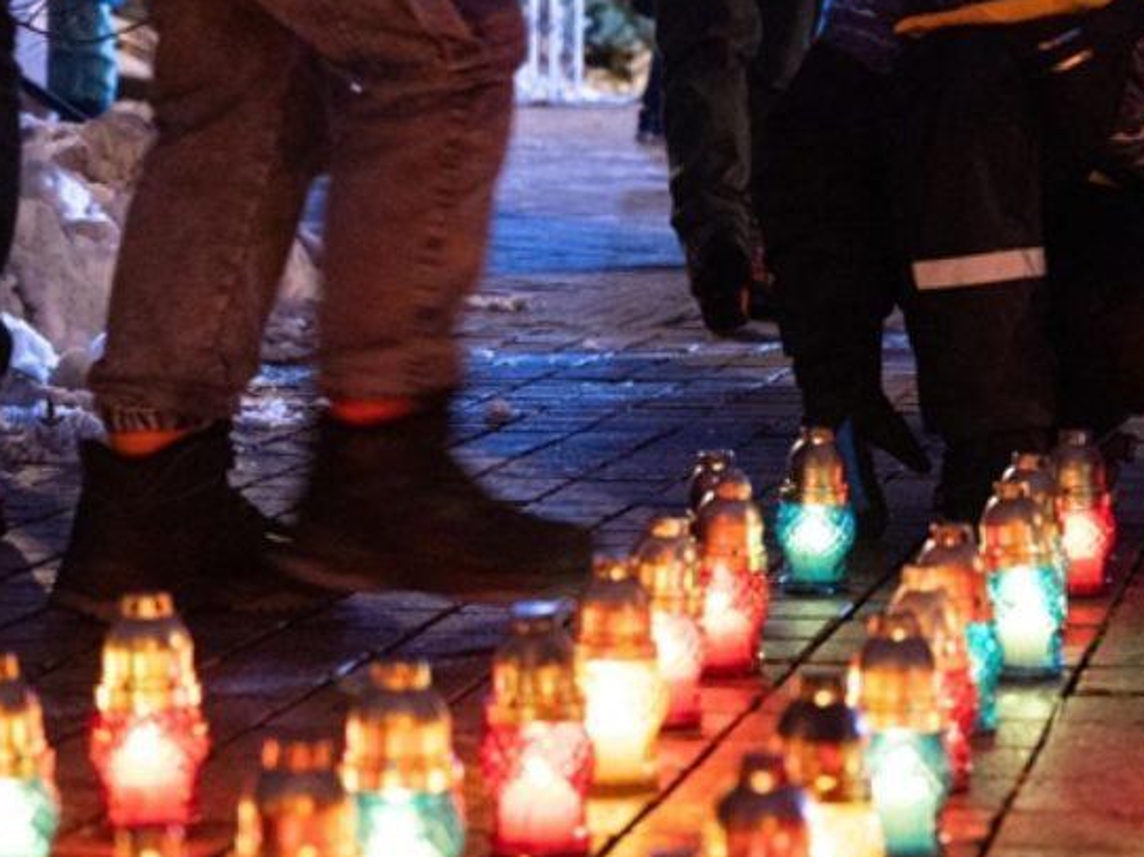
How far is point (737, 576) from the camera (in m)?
4.523
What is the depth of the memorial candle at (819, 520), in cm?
524.2
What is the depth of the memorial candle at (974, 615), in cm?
417.6
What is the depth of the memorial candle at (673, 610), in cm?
419.9
